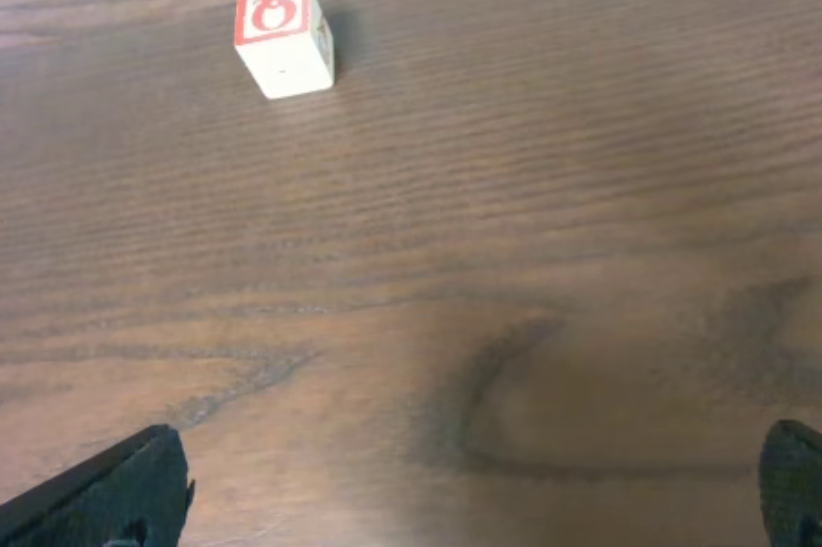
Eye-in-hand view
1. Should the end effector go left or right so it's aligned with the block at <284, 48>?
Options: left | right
left
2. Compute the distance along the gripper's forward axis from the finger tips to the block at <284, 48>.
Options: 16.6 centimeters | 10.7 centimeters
16.6 centimeters
